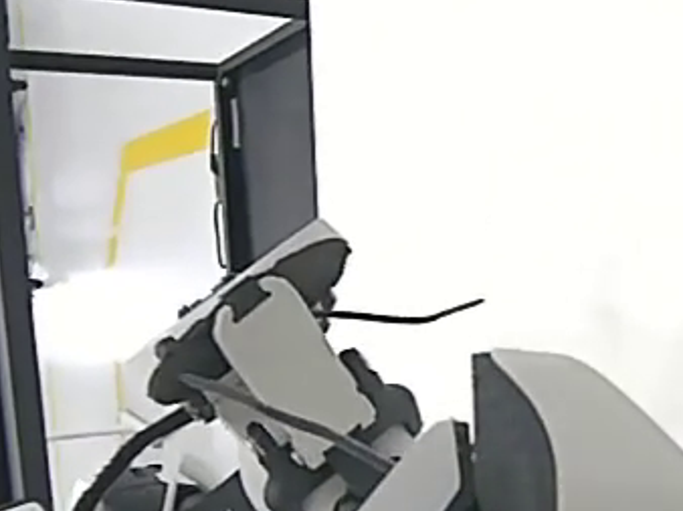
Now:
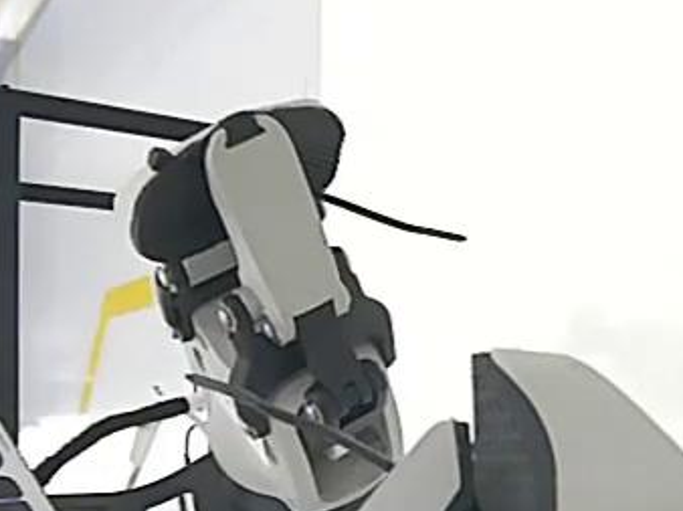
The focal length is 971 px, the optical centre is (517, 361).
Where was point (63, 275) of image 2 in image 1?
[78, 129]
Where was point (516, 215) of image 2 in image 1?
[512, 111]
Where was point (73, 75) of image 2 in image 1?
out of view
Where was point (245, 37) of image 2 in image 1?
out of view
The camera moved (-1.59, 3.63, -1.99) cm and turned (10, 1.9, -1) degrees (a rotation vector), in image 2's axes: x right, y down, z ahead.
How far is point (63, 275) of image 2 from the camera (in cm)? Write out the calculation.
Match in image 1: (78, 129)
Lens distortion: too large to triangulate
Depth by eye ≈ 334.8 cm
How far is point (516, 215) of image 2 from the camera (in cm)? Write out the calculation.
Match in image 1: (512, 111)
Lens distortion: small
Corrected for the turn = (512, 111) rotated by (-10, -1.9, 1) degrees = (483, 285)
Shift in y = 285 - 215 = 70 px
Pixels from centre = 285 - 361 = -76 px
Depth = (focal length × move down - pixels from centre × move ahead) / shift = (971 × 3.63 - (-76) × (-1.99)) / 70 = (3524.73 - 151.24) / 70 = 3373.49 / 70 = 48.2 cm
